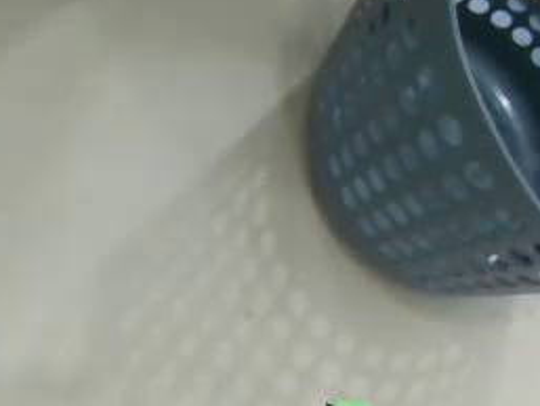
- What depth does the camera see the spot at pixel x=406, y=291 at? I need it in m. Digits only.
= 0.488
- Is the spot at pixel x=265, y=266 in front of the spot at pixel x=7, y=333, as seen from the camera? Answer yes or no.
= No.
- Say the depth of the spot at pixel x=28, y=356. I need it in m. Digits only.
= 0.397
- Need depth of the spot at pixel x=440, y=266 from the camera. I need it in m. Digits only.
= 0.413
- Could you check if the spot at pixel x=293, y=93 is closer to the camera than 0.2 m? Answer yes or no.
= No.
